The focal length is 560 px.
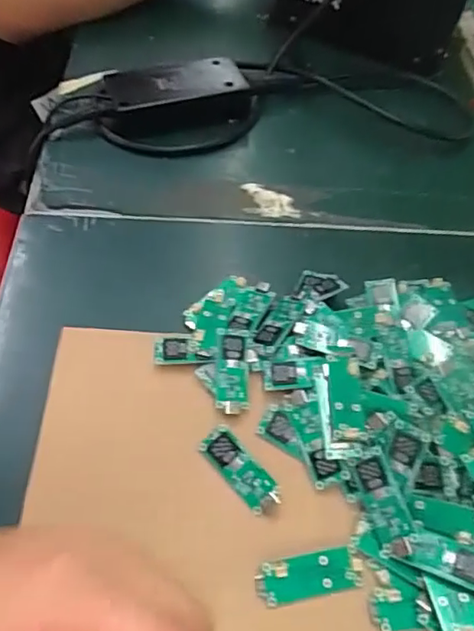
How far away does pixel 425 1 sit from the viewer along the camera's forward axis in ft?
1.635

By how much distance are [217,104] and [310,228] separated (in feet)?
0.443

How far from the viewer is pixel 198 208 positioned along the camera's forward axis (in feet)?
1.356

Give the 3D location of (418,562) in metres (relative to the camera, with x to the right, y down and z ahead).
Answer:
(0.088, 0.119, 0.277)

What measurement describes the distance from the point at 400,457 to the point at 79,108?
35.8 cm

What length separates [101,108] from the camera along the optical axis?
44.0cm

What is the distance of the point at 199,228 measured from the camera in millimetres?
412

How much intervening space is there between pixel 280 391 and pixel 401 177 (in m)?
0.237

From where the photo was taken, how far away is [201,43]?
1.853ft

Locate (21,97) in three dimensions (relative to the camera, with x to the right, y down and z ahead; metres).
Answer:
(-0.254, -0.259, 0.655)

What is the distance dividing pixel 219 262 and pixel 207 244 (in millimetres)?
17

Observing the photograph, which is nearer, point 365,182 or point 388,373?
point 388,373

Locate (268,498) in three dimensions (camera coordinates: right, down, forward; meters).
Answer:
(0.017, 0.095, 0.298)

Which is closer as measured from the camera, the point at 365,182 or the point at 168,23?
the point at 365,182

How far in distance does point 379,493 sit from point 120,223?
24.9cm

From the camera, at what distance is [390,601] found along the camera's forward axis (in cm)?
27.6

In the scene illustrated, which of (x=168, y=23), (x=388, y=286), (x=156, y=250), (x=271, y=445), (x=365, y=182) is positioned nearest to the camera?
(x=271, y=445)

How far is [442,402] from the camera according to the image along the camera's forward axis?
0.304m

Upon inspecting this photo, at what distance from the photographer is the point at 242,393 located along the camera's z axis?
327 millimetres

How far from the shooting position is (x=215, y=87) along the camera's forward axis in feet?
1.475

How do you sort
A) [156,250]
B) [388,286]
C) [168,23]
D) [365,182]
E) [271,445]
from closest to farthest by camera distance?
[271,445] → [388,286] → [156,250] → [365,182] → [168,23]

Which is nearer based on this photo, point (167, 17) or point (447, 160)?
point (447, 160)

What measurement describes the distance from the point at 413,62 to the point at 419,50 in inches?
0.46
